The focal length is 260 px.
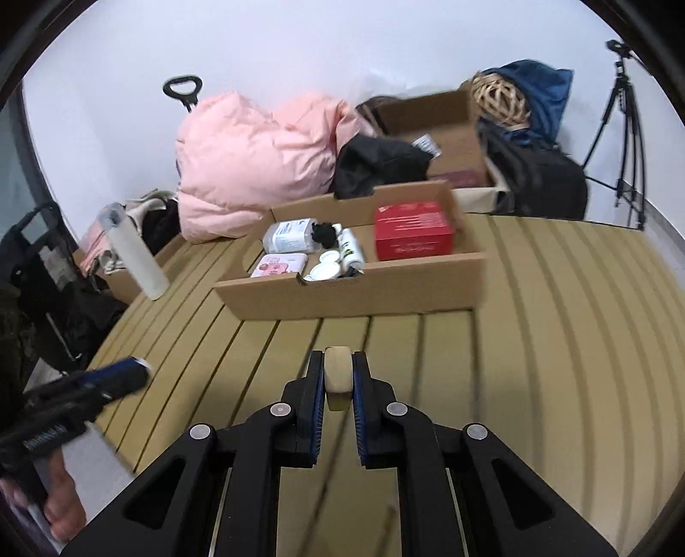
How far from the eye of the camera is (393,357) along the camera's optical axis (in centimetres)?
24.8

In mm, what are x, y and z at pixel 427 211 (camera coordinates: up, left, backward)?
(112, -129, -353)

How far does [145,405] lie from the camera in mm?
265

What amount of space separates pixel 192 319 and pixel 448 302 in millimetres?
370

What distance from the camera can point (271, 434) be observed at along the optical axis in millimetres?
62

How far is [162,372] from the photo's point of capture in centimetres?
30.5

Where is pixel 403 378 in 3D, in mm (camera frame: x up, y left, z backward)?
(-81, -60, -227)

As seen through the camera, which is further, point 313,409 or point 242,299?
point 242,299

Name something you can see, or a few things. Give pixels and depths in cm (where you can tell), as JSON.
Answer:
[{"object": "pink quilt", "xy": [256, 158], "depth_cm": 42.8}, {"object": "open cardboard tray", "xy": [354, 291], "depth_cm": 26.6}, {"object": "pink pack", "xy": [281, 265], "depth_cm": 38.1}, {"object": "tall white bottle", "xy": [135, 253], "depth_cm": 40.0}, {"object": "small cream block", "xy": [338, 375], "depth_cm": 10.1}, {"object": "tripod", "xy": [629, 127]}]

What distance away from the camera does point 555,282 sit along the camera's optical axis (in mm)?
247

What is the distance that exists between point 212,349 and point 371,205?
32.2 cm

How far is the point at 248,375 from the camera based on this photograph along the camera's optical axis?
0.27 m

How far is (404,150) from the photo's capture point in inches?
15.34

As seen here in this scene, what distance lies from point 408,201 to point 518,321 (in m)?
0.25

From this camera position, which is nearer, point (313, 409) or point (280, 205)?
point (313, 409)

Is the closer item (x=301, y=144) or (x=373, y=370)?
(x=373, y=370)

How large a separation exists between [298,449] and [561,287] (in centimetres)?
34.1

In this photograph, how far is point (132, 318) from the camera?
0.44 meters
